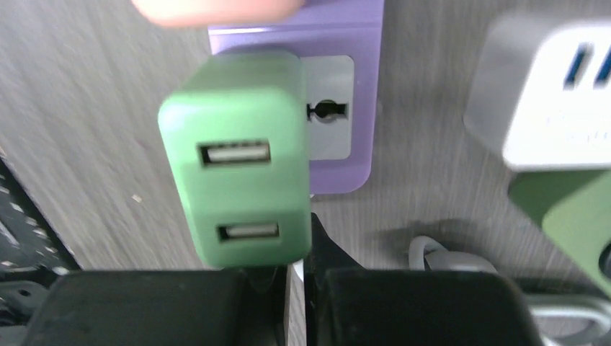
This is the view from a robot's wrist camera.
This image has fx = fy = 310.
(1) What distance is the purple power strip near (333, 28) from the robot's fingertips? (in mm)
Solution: 88 millimetres
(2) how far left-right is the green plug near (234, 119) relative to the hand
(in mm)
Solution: left: 9 millimetres
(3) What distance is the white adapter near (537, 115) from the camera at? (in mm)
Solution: 102 millimetres
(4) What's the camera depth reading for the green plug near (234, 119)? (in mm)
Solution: 54 millimetres
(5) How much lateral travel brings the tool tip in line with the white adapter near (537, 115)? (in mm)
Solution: right: 81 millimetres
